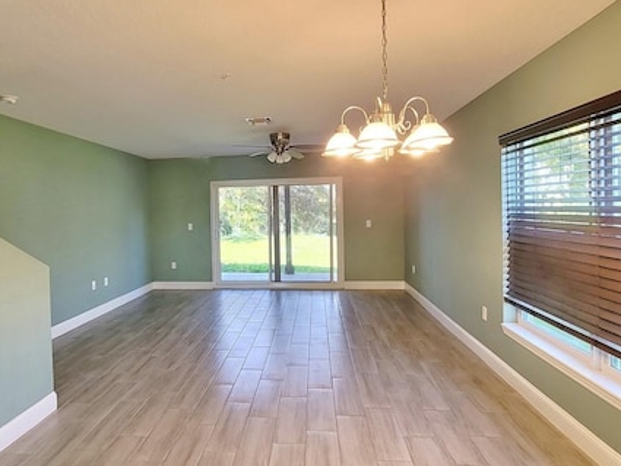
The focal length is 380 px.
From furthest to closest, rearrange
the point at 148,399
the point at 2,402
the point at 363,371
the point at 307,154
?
the point at 307,154 > the point at 363,371 > the point at 148,399 > the point at 2,402

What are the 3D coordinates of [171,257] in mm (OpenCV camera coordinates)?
(-2590, 444, 6829)

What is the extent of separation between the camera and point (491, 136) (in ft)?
11.3

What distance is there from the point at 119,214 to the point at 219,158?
6.48ft

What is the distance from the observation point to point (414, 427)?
8.60ft

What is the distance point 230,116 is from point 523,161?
2.68m

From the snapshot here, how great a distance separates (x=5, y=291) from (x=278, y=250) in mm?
4794

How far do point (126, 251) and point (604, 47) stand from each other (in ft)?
19.6

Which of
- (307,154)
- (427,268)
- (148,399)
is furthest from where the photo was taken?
(307,154)

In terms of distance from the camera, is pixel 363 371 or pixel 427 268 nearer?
pixel 363 371

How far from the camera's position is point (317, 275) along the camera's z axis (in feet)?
22.8

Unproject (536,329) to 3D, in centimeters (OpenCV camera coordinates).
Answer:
(167, 71, 313)

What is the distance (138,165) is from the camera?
629 centimetres

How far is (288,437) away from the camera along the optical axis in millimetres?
2460

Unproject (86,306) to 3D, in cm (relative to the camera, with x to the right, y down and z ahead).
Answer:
(-298, 96, 482)

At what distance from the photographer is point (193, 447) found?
2.31 meters

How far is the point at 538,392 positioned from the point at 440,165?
270cm

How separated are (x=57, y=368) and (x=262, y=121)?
3.19 meters

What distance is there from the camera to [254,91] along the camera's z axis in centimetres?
315

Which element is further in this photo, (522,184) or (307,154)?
(307,154)

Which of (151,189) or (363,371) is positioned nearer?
(363,371)

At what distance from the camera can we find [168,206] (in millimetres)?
6765

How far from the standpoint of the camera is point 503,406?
2926mm
